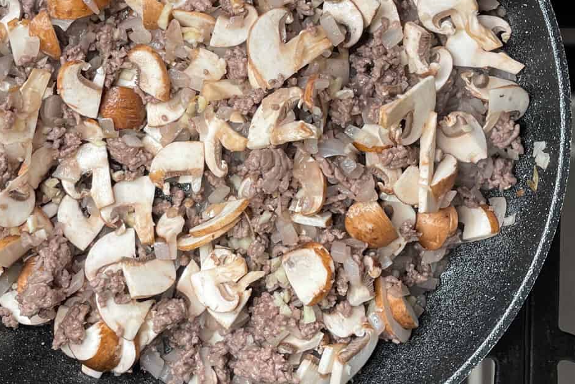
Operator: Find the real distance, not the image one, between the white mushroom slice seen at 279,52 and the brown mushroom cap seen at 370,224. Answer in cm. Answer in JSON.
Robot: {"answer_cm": 8.8}
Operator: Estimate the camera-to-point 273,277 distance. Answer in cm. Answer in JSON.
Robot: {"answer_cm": 50.5}
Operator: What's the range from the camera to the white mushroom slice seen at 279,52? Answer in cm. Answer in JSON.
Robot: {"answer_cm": 48.1}
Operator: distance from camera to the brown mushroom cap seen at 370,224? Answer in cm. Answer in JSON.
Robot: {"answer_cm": 48.7}
